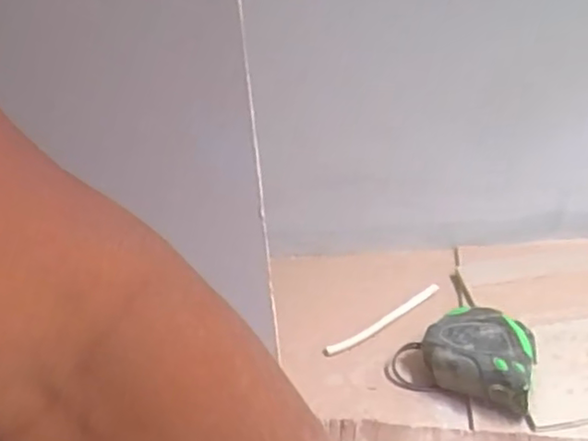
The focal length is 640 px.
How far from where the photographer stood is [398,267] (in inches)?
26.54

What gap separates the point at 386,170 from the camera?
2.086 ft

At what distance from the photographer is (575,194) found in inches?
26.31

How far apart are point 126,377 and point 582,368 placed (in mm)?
487

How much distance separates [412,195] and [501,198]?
94 mm

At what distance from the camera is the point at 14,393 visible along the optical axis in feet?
0.574

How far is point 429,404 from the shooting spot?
56.0cm

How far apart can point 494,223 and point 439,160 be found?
12.2 centimetres

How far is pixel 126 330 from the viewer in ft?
0.600

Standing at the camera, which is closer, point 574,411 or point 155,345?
point 155,345

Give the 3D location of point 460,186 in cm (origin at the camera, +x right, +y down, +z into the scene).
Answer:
(16.9, -3.4, 65.5)

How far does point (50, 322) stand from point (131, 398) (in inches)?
1.44

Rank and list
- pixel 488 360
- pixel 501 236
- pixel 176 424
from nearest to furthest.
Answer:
pixel 176 424
pixel 488 360
pixel 501 236

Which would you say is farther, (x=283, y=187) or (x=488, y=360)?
(x=283, y=187)

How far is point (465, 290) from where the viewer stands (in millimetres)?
646

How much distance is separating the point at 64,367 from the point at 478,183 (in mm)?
542

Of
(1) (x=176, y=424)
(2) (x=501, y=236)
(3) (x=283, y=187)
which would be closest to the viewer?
(1) (x=176, y=424)

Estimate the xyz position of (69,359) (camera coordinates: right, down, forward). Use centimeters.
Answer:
(-6.3, 3.9, 17.8)

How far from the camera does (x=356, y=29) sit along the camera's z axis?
1.601 ft

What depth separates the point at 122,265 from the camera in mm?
185

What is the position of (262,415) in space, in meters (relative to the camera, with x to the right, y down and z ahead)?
(-0.010, 0.065, 0.214)

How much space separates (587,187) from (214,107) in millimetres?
433

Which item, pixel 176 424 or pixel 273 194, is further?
pixel 273 194
